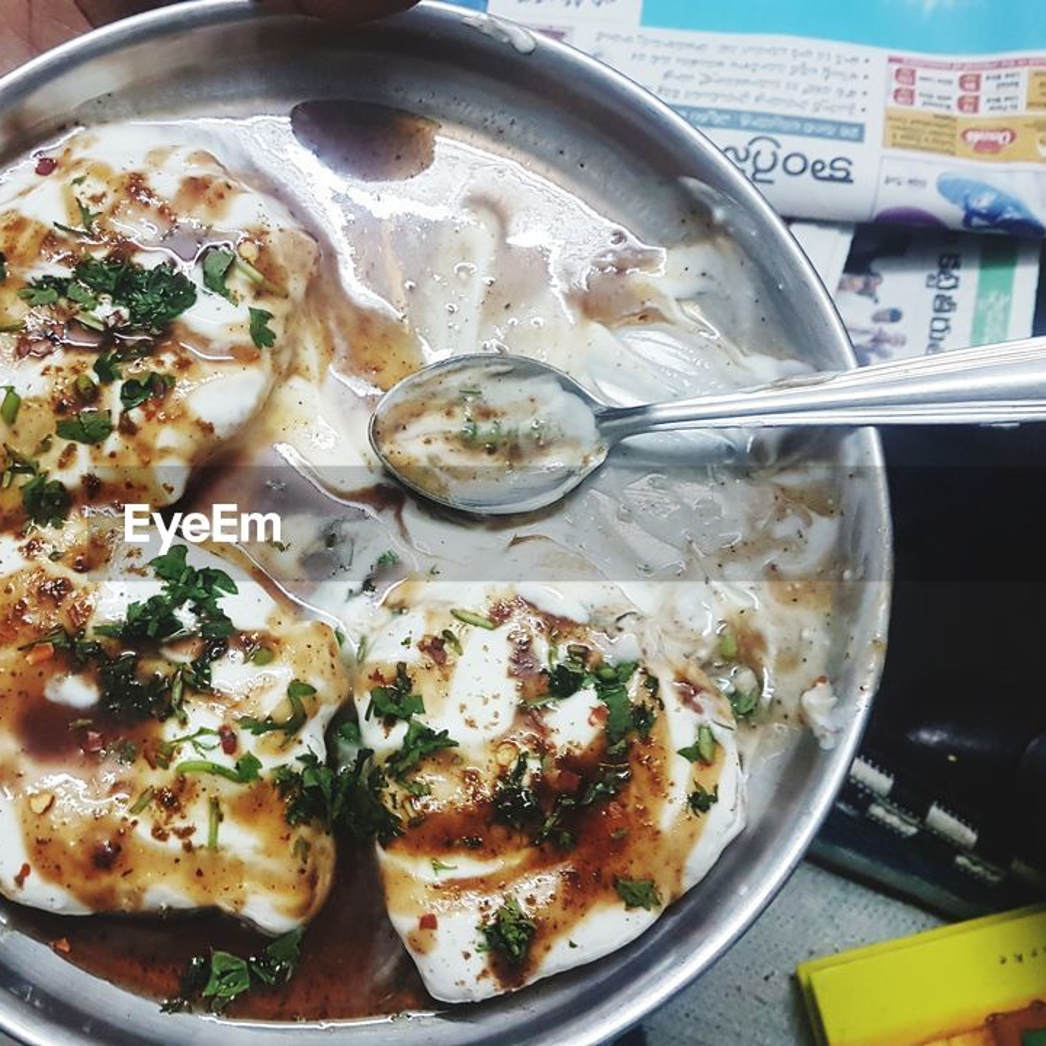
<question>From this photo, how wide is the spoon bowl located at (490, 432)?</question>
<answer>Somewhere near 3.3 centimetres.</answer>
<question>For this image, determine the depth of the spoon bowl located at (490, 432).</question>
<answer>Approximately 30.4 centimetres.</answer>
<question>Quick check: how far is the spoon bowl located at (490, 432) from the metal spoon located at (586, 427)?</question>
<answer>Around 2.0 centimetres, point to point.</answer>
<question>Report the longest visible dimension of the spoon bowl located at (490, 432).</question>
<answer>4.9 centimetres end to end.</answer>
